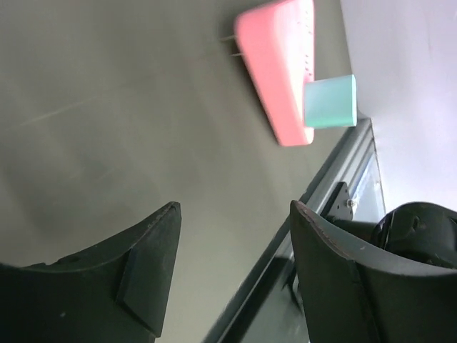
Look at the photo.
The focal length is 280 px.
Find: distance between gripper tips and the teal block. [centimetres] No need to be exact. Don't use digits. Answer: fifteen centimetres
